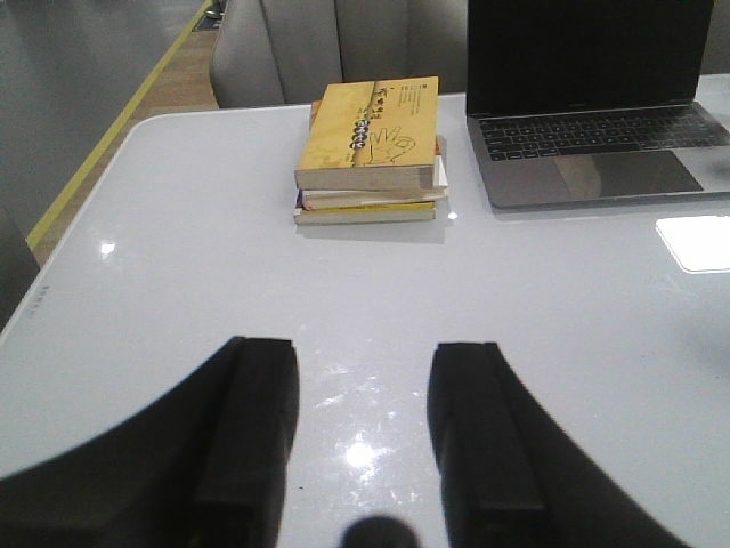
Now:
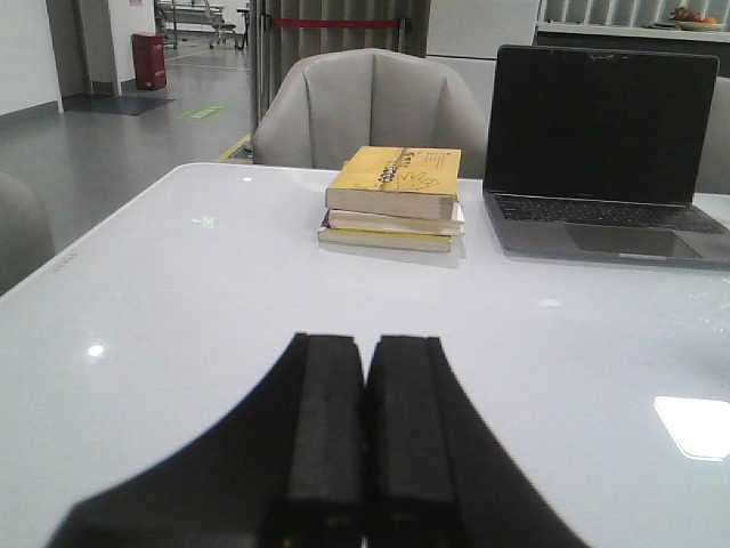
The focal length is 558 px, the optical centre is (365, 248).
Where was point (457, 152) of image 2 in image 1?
[434, 81]
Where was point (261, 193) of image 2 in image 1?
[229, 155]
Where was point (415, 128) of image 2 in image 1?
[388, 21]
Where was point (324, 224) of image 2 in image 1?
[299, 204]
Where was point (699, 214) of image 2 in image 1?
[701, 115]
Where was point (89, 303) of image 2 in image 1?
[72, 354]
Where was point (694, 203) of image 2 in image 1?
[696, 99]
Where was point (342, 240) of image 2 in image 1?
[320, 221]
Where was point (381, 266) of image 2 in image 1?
[364, 251]
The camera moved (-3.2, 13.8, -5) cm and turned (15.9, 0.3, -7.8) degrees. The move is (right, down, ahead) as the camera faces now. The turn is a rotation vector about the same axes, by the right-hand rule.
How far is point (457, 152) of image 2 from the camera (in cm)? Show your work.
Same point in image 1: (434, 81)
Lens distortion: small
With the camera's turn undone = (434, 81) rotated by (-15.9, -0.3, 7.8) degrees = (439, 250)
Disparity in y = 250 - 152 = 98 px
Pixels from centre = 250 - 248 = 2 px
Depth = (focal length × move down - pixels from centre × move ahead) / disparity = (558 × 13.8 - 2 × (-5)) / 98 = (7700.4 - (-10)) / 98 = 7710.4 / 98 = 78.7 cm
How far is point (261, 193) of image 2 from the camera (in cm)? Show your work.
Same point in image 1: (229, 155)
Lens distortion: small
With the camera's turn undone = (229, 155) rotated by (-15.9, -0.3, 7.8) degrees = (231, 293)
Disparity in y = 293 - 193 = 100 px
Pixels from centre = 293 - 248 = 45 px
Depth = (focal length × move down - pixels from centre × move ahead) / disparity = (558 × 13.8 - 45 × (-5)) / 100 = (7700.4 - (-225)) / 100 = 7925.4 / 100 = 79.3 cm
